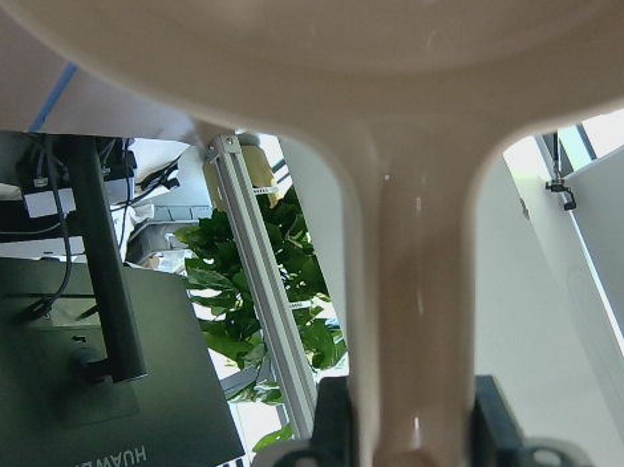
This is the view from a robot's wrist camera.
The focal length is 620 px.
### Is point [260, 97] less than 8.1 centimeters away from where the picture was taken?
no

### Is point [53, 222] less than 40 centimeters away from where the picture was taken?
no

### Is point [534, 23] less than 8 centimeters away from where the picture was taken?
no

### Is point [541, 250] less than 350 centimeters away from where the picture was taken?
yes

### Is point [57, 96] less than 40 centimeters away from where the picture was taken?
no

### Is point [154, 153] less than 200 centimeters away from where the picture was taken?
yes

